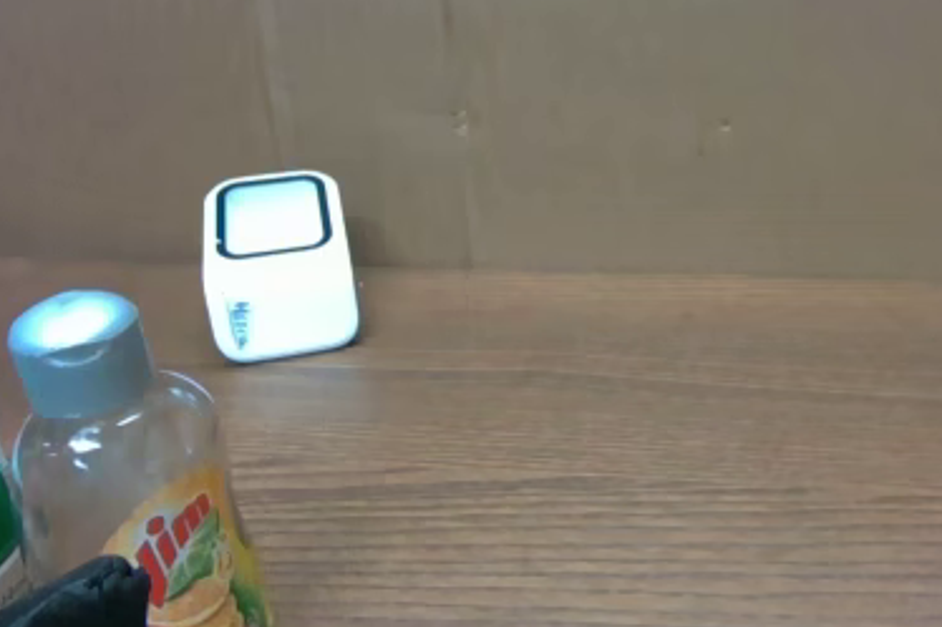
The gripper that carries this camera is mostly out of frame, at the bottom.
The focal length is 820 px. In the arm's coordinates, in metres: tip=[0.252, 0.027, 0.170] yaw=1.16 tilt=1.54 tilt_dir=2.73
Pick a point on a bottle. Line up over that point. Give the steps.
Bottle: at (119, 469)
Going straight down, the gripper lands: below the picture
Gap right in the picture ≈ -0.132 m
Gap up in the picture ≈ 0.112 m
Picture right, in the arm's axes = (cos(yaw), sin(yaw)) = (cos(1.16), sin(1.16)) = (0.399, 0.917)
Picture up, in the arm's axes = (-sin(yaw), cos(yaw)) = (-0.917, 0.399)
Move = gap right · picture right + gap up · picture up = -0.132 · (0.399, 0.917) + 0.112 · (-0.917, 0.399) = (-0.155, -0.076) m
Target = tip + move = (0.252, 0.027) + (-0.155, -0.076) = (0.097, -0.049) m
Length of the move = √((-0.155)² + (-0.076)²) = 0.173 m
Lined up before moving (within 0.02 m)? 0.173 ≥ 0.02, so no
